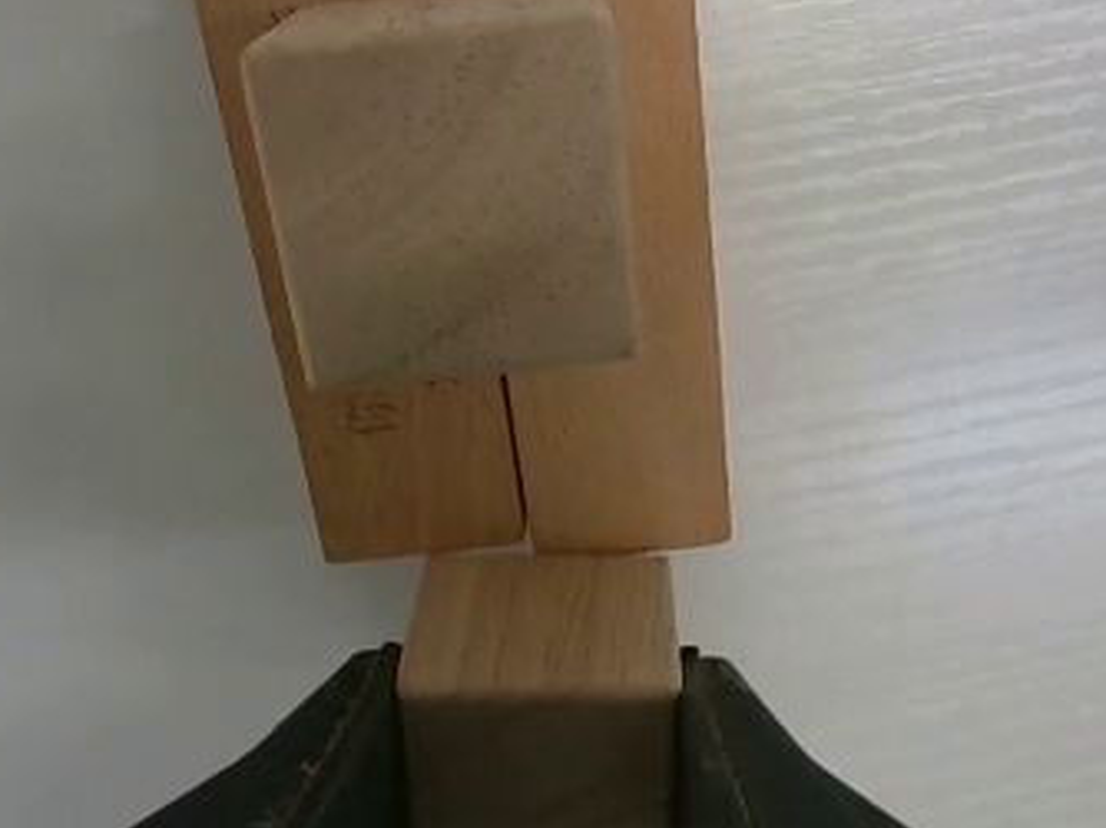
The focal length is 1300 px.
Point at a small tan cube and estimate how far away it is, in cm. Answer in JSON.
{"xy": [438, 130], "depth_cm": 10.6}
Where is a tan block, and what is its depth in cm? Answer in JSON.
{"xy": [624, 455], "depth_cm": 15.4}
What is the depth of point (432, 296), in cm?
11.3
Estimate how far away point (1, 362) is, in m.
0.16
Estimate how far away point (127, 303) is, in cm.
15.6
